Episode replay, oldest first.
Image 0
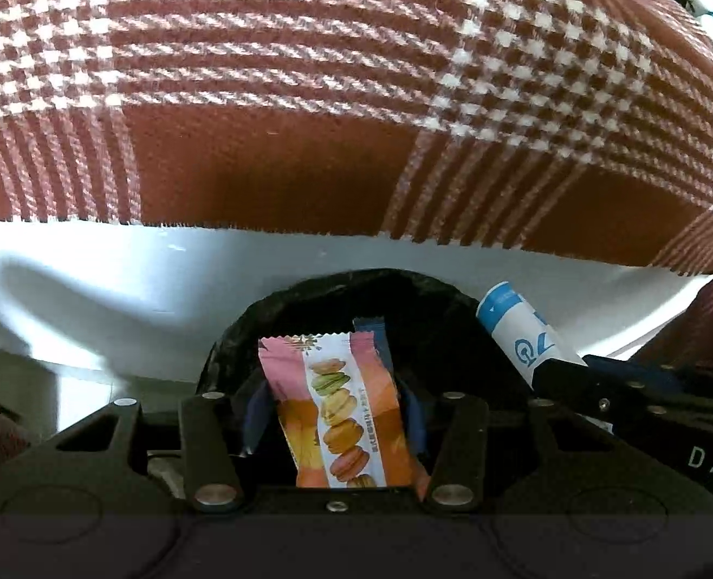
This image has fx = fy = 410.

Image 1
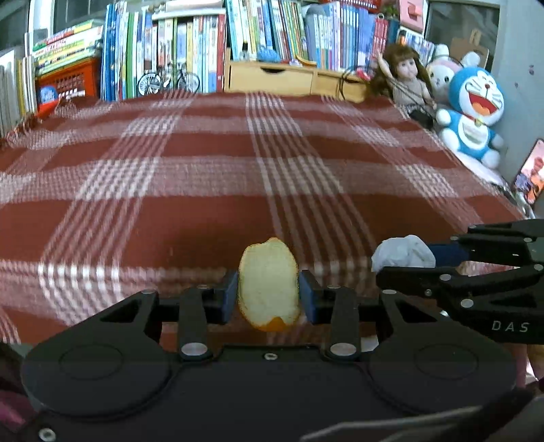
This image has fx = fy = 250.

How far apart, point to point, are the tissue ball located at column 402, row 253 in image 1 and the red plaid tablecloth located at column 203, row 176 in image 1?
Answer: Straight line: 206 mm.
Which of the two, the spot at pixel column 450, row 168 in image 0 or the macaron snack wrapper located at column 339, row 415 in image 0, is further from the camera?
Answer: The spot at pixel column 450, row 168 in image 0.
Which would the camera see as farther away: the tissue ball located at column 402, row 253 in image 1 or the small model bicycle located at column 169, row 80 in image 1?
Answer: the small model bicycle
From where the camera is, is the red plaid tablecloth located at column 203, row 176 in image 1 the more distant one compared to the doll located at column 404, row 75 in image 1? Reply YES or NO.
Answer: NO
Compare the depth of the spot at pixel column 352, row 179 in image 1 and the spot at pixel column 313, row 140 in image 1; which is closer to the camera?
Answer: the spot at pixel column 352, row 179 in image 1
